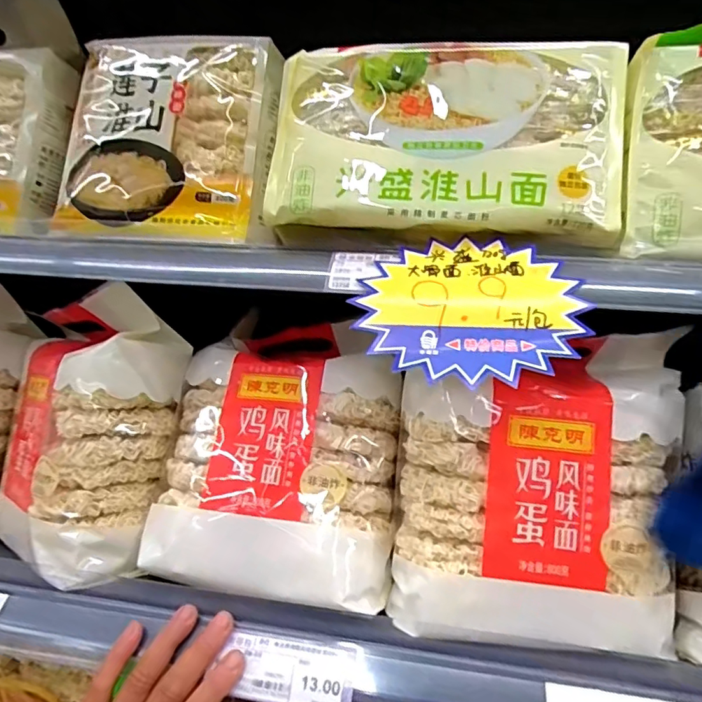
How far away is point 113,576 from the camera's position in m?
0.387

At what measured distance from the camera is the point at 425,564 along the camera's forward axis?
1.150 feet

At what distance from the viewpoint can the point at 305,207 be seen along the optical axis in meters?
0.352

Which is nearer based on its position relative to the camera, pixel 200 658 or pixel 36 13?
pixel 200 658

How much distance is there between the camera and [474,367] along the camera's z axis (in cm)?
30.0

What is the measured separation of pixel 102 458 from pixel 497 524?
300mm

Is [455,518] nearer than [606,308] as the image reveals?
No

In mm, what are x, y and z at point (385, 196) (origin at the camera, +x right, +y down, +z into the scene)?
(23, -105, 344)

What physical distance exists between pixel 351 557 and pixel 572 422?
0.181 meters

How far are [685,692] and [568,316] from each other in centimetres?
23.5

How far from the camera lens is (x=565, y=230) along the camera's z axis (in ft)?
1.118

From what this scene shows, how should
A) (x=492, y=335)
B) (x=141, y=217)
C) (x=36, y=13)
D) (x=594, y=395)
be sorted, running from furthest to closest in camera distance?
(x=36, y=13) > (x=141, y=217) > (x=594, y=395) > (x=492, y=335)

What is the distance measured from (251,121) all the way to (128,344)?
8.15 inches

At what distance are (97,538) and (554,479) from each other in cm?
33.6

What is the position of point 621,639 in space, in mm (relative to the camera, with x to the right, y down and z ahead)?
(173, 185, 325)

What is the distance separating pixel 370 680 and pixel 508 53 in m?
0.427

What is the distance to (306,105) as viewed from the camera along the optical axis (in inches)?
14.71

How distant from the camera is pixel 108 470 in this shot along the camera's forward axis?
1.314ft

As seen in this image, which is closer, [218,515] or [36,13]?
[218,515]

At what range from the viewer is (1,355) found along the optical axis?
47.5cm

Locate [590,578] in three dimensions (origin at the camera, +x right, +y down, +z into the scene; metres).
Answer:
(0.156, 0.148, 0.330)

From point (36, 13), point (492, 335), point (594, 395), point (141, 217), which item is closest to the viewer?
point (492, 335)

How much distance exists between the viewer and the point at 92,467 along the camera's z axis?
1.289 feet
